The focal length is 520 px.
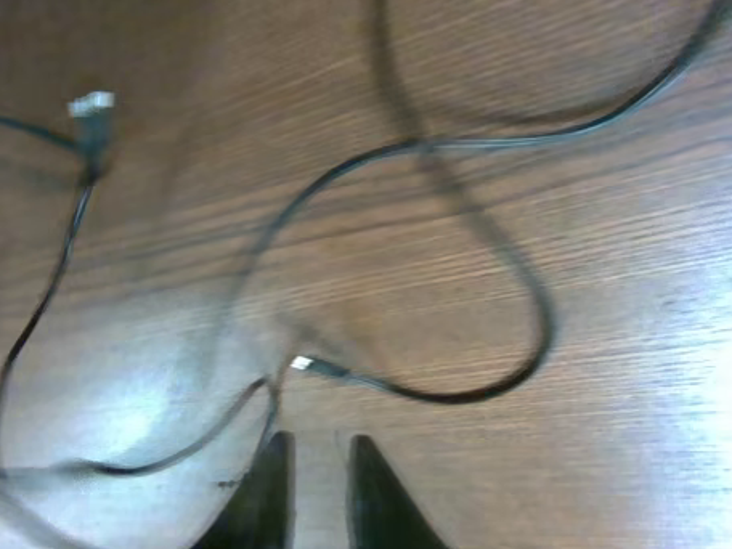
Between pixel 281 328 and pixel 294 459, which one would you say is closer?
pixel 281 328

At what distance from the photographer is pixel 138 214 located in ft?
0.820

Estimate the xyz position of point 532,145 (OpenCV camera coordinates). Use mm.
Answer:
(60, -47, 195)

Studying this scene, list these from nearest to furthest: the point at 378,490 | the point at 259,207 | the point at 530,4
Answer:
the point at 378,490
the point at 530,4
the point at 259,207

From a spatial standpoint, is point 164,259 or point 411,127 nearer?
point 411,127

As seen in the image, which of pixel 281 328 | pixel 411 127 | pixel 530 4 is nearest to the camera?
pixel 530 4

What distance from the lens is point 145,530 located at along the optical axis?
0.349 meters

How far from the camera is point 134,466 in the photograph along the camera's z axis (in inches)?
12.85

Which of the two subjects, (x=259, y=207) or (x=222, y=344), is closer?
(x=259, y=207)

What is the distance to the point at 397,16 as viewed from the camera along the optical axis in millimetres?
189

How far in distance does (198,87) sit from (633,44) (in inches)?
6.48

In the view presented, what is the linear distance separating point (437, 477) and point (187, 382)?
14.3 cm

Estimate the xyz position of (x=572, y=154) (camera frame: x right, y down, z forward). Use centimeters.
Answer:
(7.4, -4.3, 19.3)

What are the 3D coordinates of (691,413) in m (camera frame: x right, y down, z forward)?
(0.131, 0.056, 0.220)

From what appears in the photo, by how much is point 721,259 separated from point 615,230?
3.7 centimetres

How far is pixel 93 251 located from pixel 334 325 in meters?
0.136

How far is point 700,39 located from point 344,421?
21.3 centimetres

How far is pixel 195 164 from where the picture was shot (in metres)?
0.232

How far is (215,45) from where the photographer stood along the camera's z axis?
20.9cm

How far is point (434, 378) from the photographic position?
0.801 feet

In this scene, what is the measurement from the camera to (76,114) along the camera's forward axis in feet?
0.778

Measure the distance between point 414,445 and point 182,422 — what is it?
0.137 metres

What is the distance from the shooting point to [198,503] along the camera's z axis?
0.323 metres
